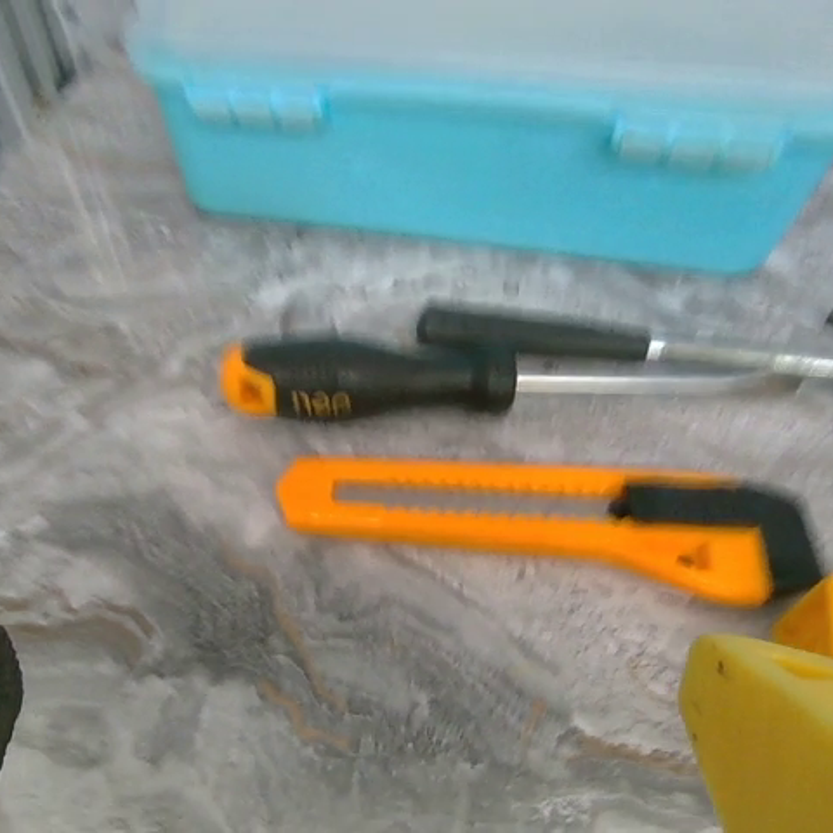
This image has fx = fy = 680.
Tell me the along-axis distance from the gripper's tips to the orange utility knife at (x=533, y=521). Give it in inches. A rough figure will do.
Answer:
4 inches
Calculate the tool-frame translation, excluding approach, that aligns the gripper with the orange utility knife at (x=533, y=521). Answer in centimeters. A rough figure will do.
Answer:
6 centimeters to the right; 4 centimeters down
